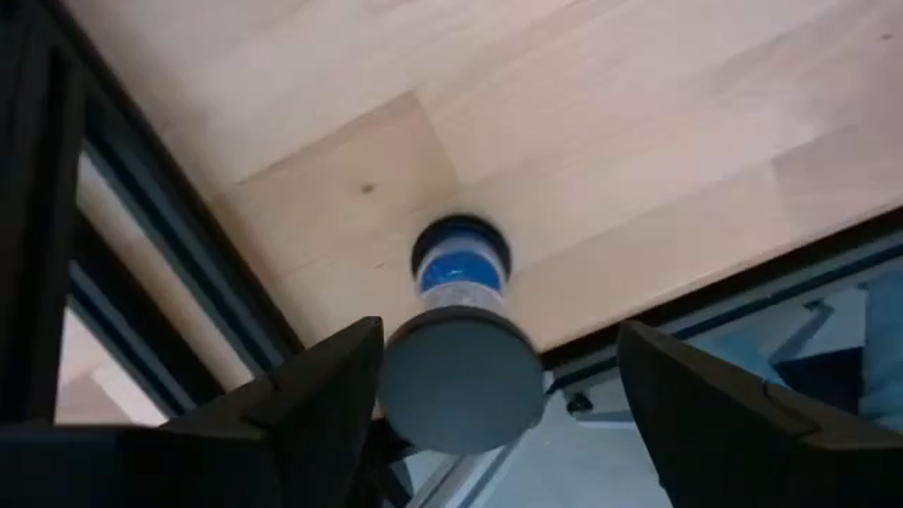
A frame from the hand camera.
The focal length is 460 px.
[request] How much up-down offset separates the black disc near x=462, y=397 from the TCP's approach line in the tool frame?
[reply] 2.4 cm down
[request] How far is it, along the gripper's heading, from the fingertips to the black disc near x=462, y=397?
[reply] around 0.9 cm
[request] How far laterally do the gripper fingers have to travel to be aligned with the black disc near x=462, y=397?
[reply] 0.8 cm left
